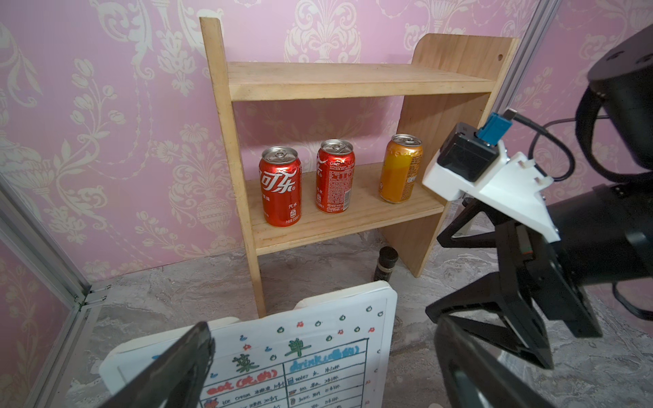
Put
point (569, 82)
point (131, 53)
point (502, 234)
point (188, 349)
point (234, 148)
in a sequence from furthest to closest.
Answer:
point (569, 82)
point (131, 53)
point (234, 148)
point (502, 234)
point (188, 349)

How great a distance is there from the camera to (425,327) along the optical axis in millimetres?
489

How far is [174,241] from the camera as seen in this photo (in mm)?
569

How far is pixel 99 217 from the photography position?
1.583 ft

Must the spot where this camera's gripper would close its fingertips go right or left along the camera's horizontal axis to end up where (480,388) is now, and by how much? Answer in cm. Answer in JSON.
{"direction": "right", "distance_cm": 4.7}

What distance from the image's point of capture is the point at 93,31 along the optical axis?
348mm

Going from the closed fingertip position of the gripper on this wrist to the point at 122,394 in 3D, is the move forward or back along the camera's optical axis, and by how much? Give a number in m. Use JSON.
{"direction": "back", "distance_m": 0.035}

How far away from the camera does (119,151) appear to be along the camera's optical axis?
0.44 meters

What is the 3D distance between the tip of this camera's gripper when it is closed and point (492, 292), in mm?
121

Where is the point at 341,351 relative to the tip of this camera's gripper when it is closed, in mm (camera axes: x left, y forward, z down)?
(-16, 122, 84)

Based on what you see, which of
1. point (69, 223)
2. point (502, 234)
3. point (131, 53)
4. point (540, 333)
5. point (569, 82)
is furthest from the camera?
point (569, 82)

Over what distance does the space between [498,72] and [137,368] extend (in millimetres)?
511

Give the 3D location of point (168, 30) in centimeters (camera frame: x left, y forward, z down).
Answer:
(25.8, 37.7, -26.3)

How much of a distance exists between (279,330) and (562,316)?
198mm

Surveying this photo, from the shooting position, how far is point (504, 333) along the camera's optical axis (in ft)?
0.56

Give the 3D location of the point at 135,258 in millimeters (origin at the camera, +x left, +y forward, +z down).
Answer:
(460, 556, 132)

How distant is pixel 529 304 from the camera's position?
14.5 cm

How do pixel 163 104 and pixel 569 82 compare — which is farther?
pixel 569 82

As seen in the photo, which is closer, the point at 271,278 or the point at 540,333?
the point at 540,333

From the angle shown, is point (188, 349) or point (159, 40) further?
point (159, 40)

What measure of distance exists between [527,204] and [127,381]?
0.31 m

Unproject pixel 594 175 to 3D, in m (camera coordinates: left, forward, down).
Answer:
(-0.690, 0.581, -0.058)

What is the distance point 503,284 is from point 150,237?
659mm

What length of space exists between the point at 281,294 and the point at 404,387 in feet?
0.96

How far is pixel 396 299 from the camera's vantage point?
8.35 inches

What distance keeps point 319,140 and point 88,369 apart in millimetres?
605

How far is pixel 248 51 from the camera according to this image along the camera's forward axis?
16.92 inches
